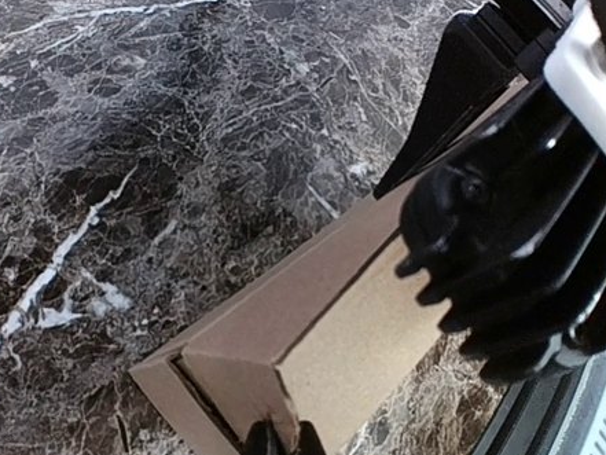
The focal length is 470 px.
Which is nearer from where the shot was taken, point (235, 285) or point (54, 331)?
point (54, 331)

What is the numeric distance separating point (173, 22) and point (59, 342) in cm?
20.9

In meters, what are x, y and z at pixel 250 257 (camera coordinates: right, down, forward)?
(-0.026, 0.015, 0.238)

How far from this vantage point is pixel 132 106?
24.4cm

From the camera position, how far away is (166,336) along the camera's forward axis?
0.206 metres

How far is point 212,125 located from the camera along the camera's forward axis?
0.259 m

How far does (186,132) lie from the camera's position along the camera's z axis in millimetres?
251

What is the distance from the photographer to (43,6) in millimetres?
243

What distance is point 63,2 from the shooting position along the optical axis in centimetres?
25.1

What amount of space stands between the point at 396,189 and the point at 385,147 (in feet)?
0.517

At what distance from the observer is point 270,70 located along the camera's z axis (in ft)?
0.963

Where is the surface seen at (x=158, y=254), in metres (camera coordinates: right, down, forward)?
(-0.069, 0.014, 0.219)

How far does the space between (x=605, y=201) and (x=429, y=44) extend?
0.373 m

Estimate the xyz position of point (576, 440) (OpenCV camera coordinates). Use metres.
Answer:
(0.193, 0.153, 0.273)

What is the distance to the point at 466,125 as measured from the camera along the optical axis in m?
0.131

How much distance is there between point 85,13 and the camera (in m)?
0.255

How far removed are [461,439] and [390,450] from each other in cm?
4.8

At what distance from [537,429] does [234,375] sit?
259mm

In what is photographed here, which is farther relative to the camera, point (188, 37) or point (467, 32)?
point (188, 37)

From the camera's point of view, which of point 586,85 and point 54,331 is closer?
point 586,85

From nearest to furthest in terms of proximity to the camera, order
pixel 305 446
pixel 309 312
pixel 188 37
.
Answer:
pixel 305 446 < pixel 309 312 < pixel 188 37

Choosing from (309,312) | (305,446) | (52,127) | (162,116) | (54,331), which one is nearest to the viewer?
(305,446)

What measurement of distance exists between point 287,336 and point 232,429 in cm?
3.8
